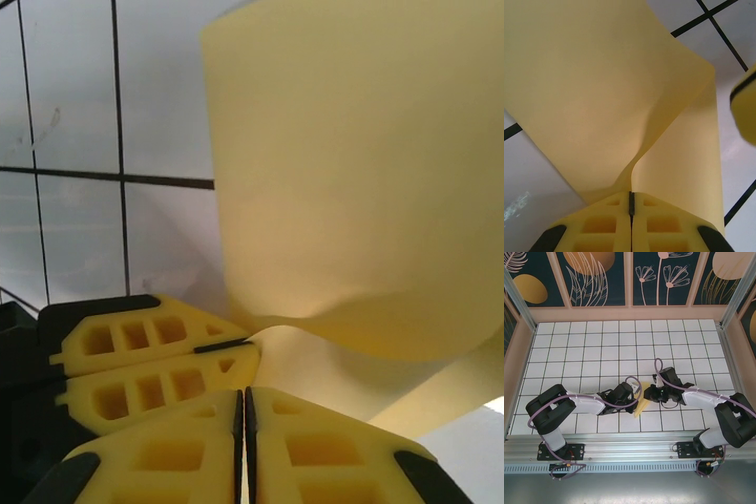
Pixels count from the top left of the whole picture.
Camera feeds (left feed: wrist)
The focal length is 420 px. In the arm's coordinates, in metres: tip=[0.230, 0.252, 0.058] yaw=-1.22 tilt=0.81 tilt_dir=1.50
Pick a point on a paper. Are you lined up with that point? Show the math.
Paper: pixel (373, 179)
Where the gripper would land, going straight down: (350, 348)
Error right in the image ~ 0.006 m
Error up in the image ~ 0.051 m
Image right, in the arm's axes = (cos(yaw), sin(yaw)) = (cos(-1.22), sin(-1.22)) = (0.344, -0.939)
Image up, in the arm's axes = (-sin(yaw), cos(yaw)) = (0.939, 0.344)
Move = error right * image right + error up * image up = 0.006 * (0.344, -0.939) + 0.051 * (0.939, 0.344) = (0.050, 0.012) m
Target = tip + move = (0.230, 0.252) + (0.050, 0.012) = (0.280, 0.264) m
Length of the move = sqrt(0.050**2 + 0.012**2) = 0.051 m
Lined up (within 0.02 m)? 0.051 >= 0.02, so no
